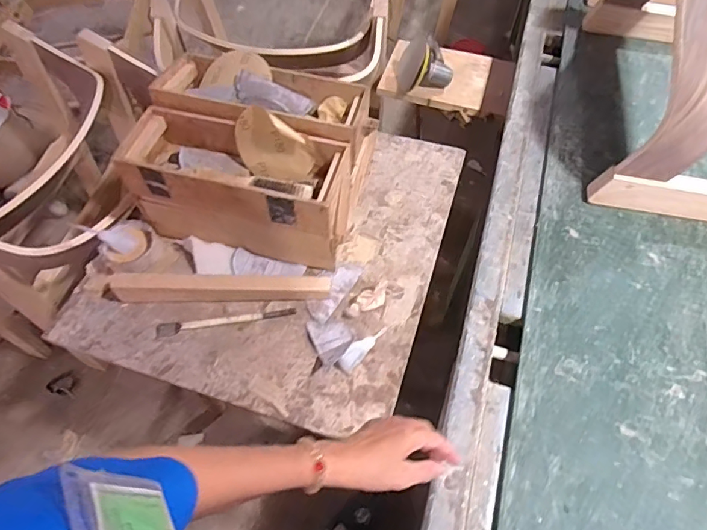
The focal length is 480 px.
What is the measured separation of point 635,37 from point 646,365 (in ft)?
2.356

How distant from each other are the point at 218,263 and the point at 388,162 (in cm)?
36.1

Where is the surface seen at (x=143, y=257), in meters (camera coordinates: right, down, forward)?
(-0.325, -0.012, 0.742)

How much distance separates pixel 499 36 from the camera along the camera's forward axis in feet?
7.339

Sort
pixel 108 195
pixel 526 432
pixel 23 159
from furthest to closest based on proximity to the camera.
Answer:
pixel 23 159
pixel 108 195
pixel 526 432

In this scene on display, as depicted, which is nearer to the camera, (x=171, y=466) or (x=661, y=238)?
(x=171, y=466)

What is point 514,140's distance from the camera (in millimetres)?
881

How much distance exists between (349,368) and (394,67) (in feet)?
2.547

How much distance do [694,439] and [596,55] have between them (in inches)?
29.62

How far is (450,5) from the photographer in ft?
6.105

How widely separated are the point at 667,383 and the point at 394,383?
1.191ft

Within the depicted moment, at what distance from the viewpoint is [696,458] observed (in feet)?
1.943

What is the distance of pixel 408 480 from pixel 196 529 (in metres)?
0.833

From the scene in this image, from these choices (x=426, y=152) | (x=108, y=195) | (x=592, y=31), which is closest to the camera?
(x=426, y=152)

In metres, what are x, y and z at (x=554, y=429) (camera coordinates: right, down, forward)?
(0.258, 0.210, 0.613)

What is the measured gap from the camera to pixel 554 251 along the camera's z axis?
74.7 centimetres

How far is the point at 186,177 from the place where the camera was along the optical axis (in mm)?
655

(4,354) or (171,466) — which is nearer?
(171,466)

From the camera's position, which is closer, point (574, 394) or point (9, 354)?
point (574, 394)

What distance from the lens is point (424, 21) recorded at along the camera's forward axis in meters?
2.089

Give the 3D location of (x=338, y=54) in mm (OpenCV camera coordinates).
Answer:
(-35, -498, 1134)

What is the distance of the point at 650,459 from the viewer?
59.3 cm

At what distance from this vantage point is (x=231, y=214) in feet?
2.371
